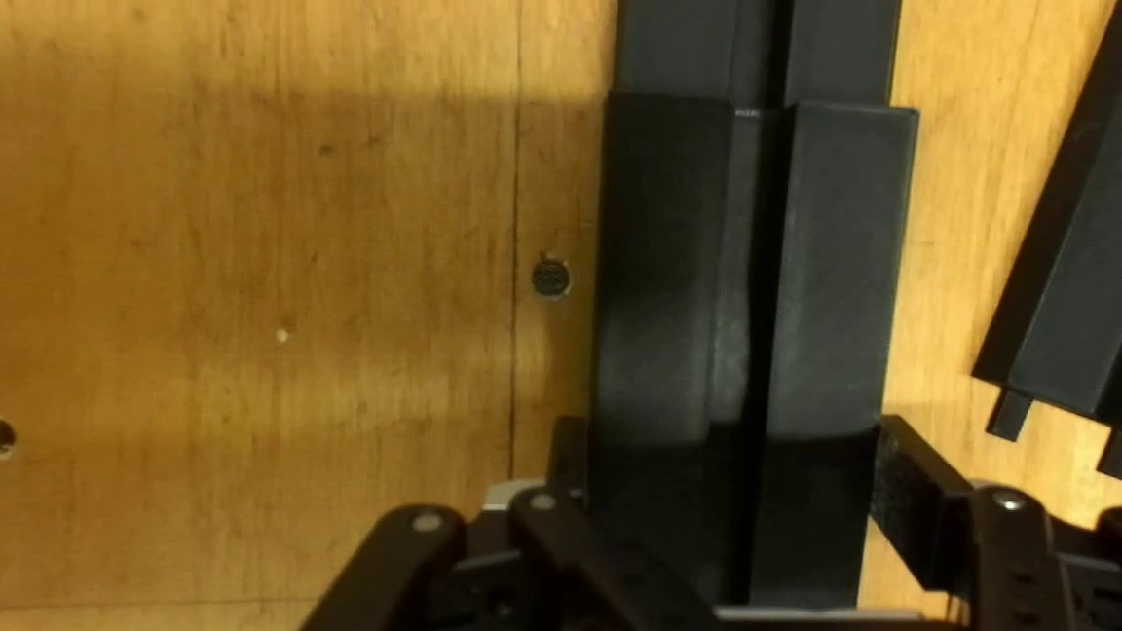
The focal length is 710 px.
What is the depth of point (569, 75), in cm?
17.0
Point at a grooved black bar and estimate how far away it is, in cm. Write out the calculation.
Pixel: (842, 45)
Endpoints: (789, 52), (894, 52)
Size in pixels = 894 - 789 = 105 px
Real size ~ 2.3 cm
Depth = focal length * real size / size in pixels = 710 * 2.3 / 105 = 15.6 cm
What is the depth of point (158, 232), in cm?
16.3
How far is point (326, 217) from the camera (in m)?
0.167
